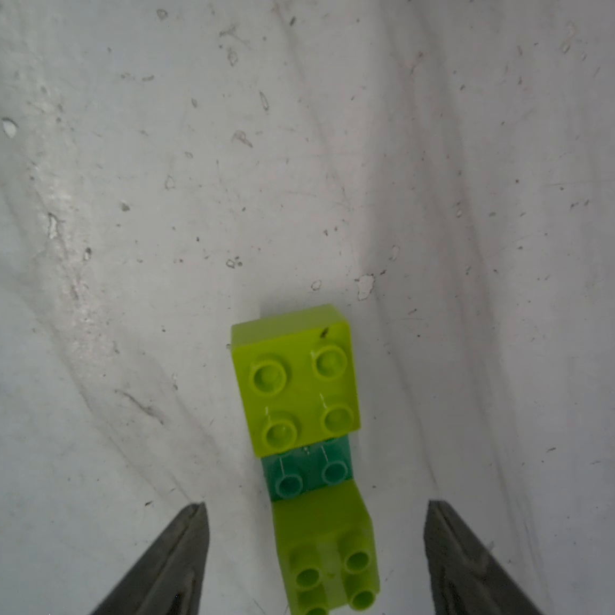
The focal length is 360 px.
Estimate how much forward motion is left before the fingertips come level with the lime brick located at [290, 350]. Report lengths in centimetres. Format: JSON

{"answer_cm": 1.8}

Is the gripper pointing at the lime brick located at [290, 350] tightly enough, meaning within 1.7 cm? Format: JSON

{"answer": false}

